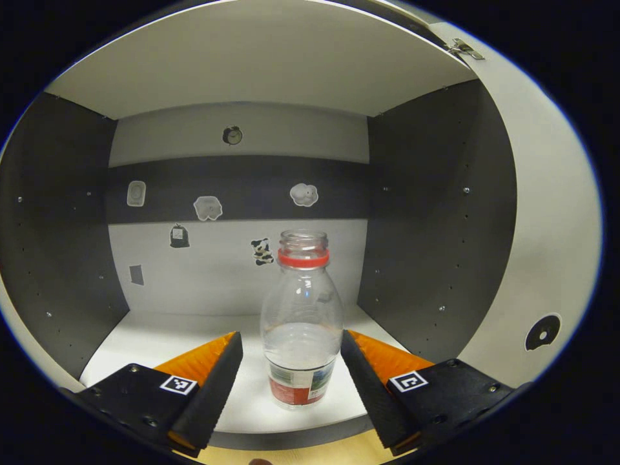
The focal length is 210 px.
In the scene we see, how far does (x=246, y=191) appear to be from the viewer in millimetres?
306

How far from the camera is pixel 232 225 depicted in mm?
309

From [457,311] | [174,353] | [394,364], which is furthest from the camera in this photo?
[174,353]

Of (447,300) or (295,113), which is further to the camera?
(295,113)

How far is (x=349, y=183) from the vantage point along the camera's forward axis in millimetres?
353

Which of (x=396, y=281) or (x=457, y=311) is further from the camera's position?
(x=396, y=281)

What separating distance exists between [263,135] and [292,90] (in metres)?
0.099

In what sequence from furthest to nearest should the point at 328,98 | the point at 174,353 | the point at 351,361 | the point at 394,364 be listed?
the point at 328,98 > the point at 174,353 > the point at 351,361 > the point at 394,364

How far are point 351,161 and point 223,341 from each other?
35.4cm

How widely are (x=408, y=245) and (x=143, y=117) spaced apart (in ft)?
1.654

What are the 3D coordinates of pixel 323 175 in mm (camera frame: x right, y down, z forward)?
(25, -110, 337)

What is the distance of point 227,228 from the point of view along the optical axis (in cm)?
30.7

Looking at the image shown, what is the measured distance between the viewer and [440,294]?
0.689ft

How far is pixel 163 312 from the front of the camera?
0.973ft

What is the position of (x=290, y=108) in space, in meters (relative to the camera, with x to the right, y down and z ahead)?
(-0.027, -0.243, 0.297)

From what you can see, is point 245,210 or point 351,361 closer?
point 351,361

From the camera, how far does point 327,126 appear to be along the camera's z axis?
1.056 feet

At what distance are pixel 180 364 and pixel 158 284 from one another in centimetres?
28.7

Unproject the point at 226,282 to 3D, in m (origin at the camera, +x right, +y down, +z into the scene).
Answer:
(-0.143, 0.098, 0.325)

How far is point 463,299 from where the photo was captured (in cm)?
17.2

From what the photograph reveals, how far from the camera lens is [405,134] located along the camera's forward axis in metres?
0.256

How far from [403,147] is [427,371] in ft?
1.016

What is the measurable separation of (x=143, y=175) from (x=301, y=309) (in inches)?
13.21
